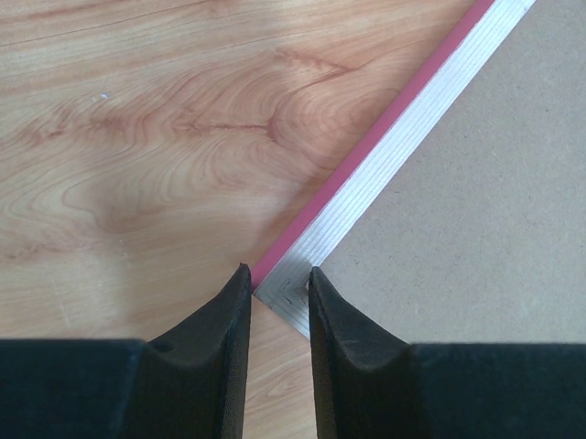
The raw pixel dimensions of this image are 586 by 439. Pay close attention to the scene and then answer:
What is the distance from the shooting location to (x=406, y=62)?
17.4 cm

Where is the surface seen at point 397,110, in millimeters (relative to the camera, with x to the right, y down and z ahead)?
(44, -46, 168)

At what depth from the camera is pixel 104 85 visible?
0.457ft

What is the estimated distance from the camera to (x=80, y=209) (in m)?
0.140

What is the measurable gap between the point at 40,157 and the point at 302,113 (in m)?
0.098

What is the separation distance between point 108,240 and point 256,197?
0.058m

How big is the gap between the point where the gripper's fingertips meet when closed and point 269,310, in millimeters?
26

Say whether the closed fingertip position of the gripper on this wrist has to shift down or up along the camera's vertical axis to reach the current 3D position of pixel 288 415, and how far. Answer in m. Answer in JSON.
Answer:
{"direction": "down", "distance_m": 0.067}

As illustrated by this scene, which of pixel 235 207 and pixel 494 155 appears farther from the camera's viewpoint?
pixel 494 155

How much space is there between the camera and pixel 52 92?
13.4cm

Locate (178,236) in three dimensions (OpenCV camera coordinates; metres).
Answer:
(-0.044, 0.007, 0.151)

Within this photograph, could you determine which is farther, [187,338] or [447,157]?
[447,157]

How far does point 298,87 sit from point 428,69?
58 mm

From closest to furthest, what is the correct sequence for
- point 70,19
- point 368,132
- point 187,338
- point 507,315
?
point 187,338 < point 70,19 < point 368,132 < point 507,315

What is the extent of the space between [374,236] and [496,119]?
78 millimetres

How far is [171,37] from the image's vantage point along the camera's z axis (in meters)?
0.144

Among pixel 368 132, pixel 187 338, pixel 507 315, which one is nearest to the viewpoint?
pixel 187 338

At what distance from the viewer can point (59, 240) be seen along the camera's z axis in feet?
0.456

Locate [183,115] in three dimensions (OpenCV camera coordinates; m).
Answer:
(-0.041, -0.039, 0.148)

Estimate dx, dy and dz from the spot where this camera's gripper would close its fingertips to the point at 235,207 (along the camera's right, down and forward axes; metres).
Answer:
(-0.019, -0.025, 0.008)

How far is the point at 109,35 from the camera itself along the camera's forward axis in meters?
0.138

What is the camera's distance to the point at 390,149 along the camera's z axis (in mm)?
162

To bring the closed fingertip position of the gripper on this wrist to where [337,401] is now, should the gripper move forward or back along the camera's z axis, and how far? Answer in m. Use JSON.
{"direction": "back", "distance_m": 0.079}

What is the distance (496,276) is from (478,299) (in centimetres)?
1.4

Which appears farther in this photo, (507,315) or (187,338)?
(507,315)

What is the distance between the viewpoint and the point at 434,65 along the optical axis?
171mm
